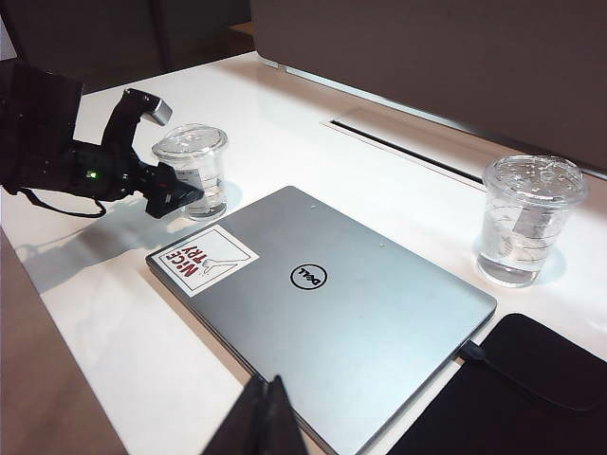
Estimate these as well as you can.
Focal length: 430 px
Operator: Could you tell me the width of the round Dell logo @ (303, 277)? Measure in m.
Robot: ~0.039 m
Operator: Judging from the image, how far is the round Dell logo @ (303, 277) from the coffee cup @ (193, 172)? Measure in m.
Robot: ~0.197 m
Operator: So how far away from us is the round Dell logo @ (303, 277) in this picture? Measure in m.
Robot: ~0.471 m
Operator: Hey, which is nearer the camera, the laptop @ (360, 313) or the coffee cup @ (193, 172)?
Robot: the laptop
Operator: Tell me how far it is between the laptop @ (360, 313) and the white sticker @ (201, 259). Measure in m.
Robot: ~0.196 m
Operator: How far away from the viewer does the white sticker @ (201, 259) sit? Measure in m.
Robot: ~0.499 m
